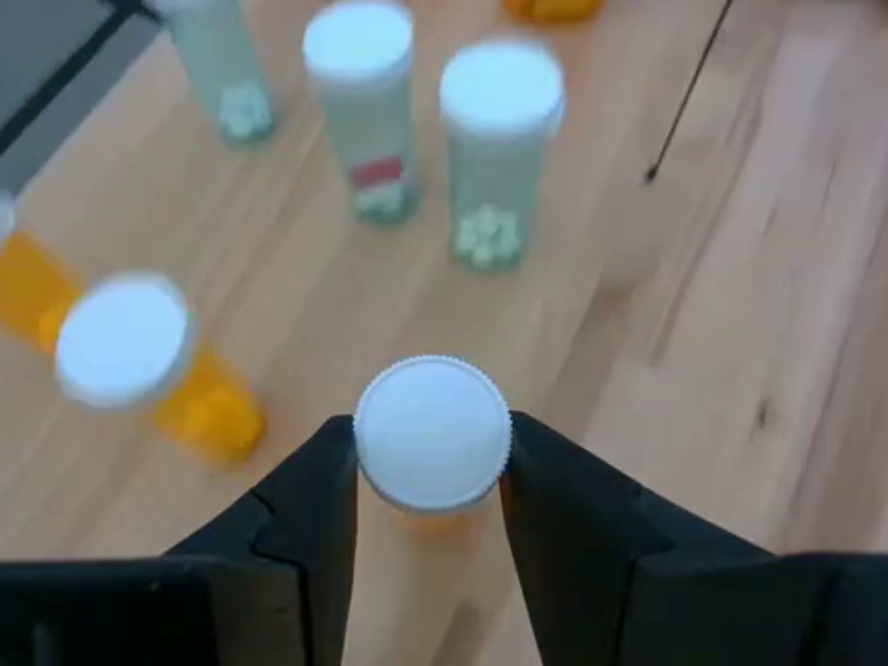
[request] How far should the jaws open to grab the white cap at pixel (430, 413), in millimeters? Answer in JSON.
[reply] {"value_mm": 26}
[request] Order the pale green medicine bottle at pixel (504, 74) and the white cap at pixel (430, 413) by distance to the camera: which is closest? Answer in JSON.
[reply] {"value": "white cap"}
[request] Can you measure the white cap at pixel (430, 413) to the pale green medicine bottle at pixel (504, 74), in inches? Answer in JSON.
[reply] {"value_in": 3.1}
